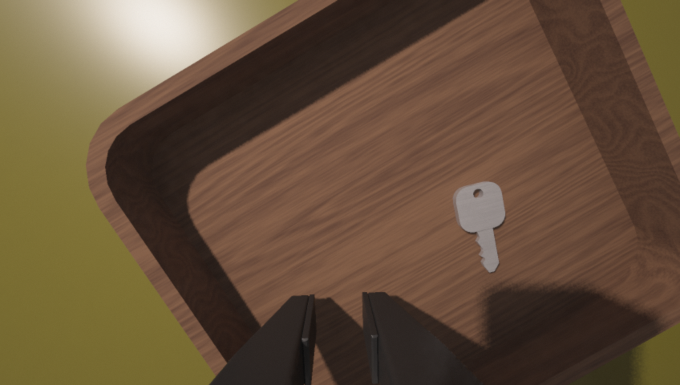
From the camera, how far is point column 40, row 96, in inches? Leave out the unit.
4.1
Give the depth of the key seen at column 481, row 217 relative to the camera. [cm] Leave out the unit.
10.8
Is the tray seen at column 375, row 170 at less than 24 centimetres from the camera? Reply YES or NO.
YES
